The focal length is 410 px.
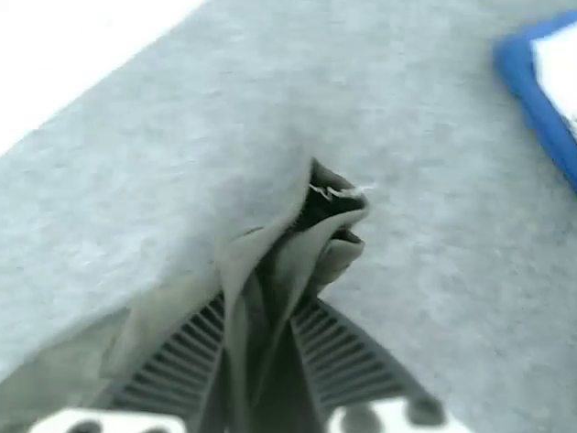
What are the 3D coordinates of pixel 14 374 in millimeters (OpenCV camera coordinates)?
(-191, 110, 286)

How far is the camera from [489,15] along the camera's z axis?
373 mm

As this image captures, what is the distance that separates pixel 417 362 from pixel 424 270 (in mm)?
65

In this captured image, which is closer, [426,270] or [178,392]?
[178,392]

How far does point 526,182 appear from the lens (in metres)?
0.32

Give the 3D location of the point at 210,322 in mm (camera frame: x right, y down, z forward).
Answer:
(-21, 28, 110)

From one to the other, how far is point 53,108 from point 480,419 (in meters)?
0.43

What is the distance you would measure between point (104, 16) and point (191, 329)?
1.168 feet

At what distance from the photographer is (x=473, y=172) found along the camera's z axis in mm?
329

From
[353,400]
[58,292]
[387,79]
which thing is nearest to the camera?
[353,400]

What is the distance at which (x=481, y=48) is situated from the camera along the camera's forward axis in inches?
14.31

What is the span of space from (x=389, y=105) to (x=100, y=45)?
0.871ft

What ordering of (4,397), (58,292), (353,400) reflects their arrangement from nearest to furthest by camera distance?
(353,400) → (4,397) → (58,292)

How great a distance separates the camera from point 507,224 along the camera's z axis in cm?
31.5

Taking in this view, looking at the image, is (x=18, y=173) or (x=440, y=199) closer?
(x=440, y=199)

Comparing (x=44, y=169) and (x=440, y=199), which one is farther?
(x=44, y=169)

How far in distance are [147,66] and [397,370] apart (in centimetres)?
38.0

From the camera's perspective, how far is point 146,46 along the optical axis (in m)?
0.40

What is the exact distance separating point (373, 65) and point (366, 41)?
2.6cm

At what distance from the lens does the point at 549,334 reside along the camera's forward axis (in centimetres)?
28.9

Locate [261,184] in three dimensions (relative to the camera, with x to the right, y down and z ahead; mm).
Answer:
(-22, -27, 342)

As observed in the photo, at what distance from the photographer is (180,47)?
392 millimetres

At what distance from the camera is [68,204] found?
1.153 feet
